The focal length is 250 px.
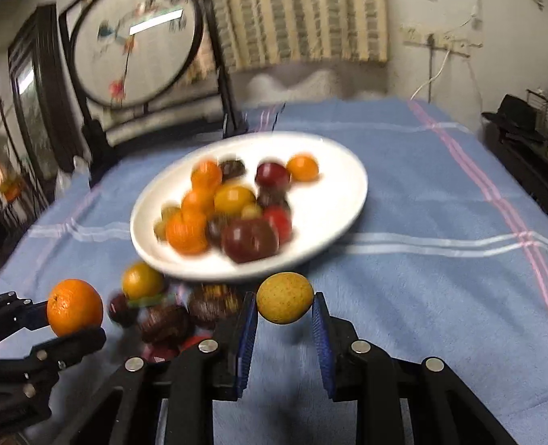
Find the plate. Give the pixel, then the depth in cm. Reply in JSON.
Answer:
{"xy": [344, 172], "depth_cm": 26.6}

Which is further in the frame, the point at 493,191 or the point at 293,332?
the point at 493,191

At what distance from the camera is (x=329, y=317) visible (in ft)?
0.31

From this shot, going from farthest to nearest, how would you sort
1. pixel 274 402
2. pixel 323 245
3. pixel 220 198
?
pixel 220 198
pixel 323 245
pixel 274 402

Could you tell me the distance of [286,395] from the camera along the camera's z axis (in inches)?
4.85

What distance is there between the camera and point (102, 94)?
0.37m

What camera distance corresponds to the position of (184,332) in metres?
0.15

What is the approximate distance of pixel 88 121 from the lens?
16.45 inches

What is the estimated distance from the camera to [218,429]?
0.11m

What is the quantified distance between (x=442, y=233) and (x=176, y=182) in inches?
12.75

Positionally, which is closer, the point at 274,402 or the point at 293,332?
the point at 274,402

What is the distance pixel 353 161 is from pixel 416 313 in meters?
0.17

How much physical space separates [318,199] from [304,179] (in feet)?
0.11

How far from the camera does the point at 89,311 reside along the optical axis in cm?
11.8

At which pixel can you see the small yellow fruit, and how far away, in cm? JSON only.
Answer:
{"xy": [284, 303], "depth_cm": 10.7}

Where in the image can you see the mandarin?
[75,306]

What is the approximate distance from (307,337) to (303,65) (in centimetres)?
106.8

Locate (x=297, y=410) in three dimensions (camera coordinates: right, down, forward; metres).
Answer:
(0.012, 0.110, 0.114)

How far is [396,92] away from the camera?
883mm

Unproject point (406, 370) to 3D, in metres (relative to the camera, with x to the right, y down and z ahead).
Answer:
(0.045, 0.050, 0.064)
